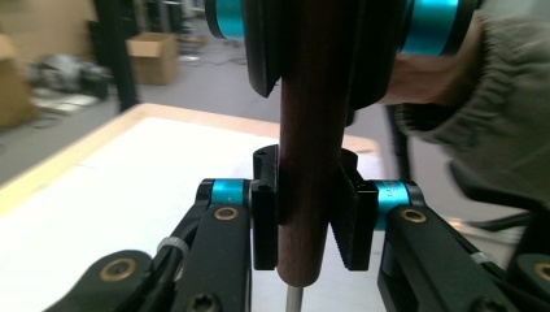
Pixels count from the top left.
Can you measure the dark wooden handle located at (311, 161) to the surface at (162, 265)?
4.9 cm
How far back from the lens is the surface at (71, 230)?
35.3 cm
Looking at this photo, is the dark wooden handle located at (311, 161) or the surface at (269, 291) farther from where the picture was taken?
the surface at (269, 291)
Please report the distance between the lens and the surface at (158, 209).
39.3 cm
Say the depth of the surface at (103, 43).
121.2 cm
Can you tell how far the surface at (14, 191) is from the camera?
41.8 cm
In this image, is the surface at (162, 265) over 3 cm away from the camera?
yes
